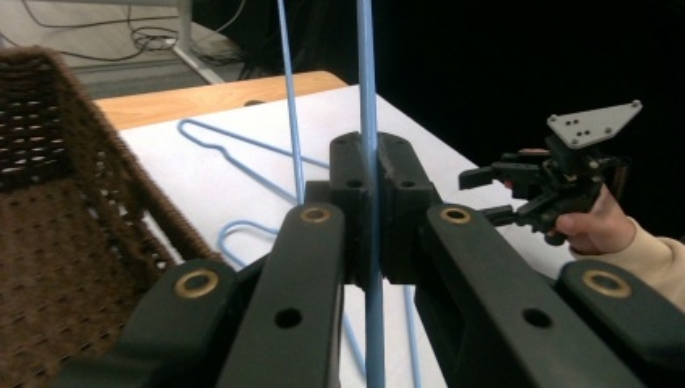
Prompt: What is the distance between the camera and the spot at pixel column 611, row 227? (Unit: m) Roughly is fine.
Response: 0.37 metres or so.

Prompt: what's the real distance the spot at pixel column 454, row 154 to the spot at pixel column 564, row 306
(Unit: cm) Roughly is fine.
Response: ~61 centimetres

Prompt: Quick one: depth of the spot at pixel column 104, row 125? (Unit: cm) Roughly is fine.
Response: Approximately 24 centimetres.

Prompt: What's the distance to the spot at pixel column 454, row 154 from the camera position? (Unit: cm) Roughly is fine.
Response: Roughly 63 centimetres from the viewpoint.

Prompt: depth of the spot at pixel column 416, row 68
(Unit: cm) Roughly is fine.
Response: 105 centimetres or so.

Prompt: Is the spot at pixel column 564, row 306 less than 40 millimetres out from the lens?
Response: No

